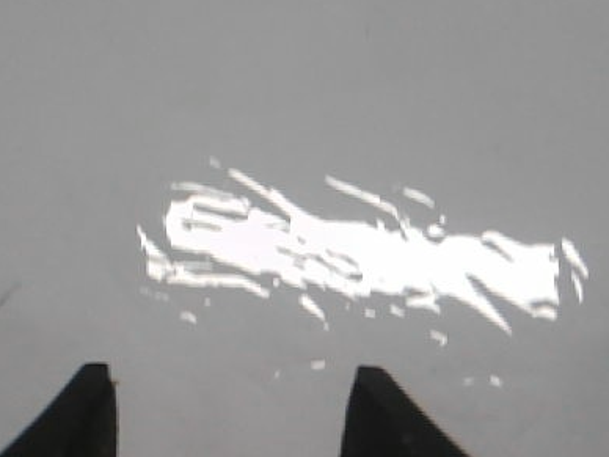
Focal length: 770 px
Query: Find the real distance, not the image one, between the point at x=407, y=113 and the point at x=306, y=115.
A) 16 cm
B) 4 cm
C) 8 cm
Result: B
Query: Find the real distance, not the image one, between the point at x=592, y=393 and the point at x=572, y=305.
A) 4 cm
B) 10 cm
C) 6 cm
D) 3 cm
Result: D
Query: Find the real distance, not the image one, between the point at x=179, y=296 and the point at x=90, y=69.
A) 4 cm
B) 8 cm
C) 16 cm
D) 32 cm
Result: B
Query: From this vantage point, how far off is the point at x=592, y=393?
A) 39 cm
B) 61 cm
C) 25 cm
Result: C
Query: Which one is less deep in the scene, the point at x=306, y=115 or the point at x=156, y=297?
A) the point at x=156, y=297
B) the point at x=306, y=115
Result: A
Query: How far does the point at x=90, y=69 lie from the point of view of this shot?
A) 14 cm
B) 24 cm
Result: B
Query: Which one is closer up, the point at x=407, y=113 or the point at x=179, y=296?
A) the point at x=179, y=296
B) the point at x=407, y=113
Result: A
Query: Can you tell how far the point at x=572, y=305 is from the camera?
A) 85 cm
B) 14 cm
C) 26 cm
D) 47 cm
Result: C
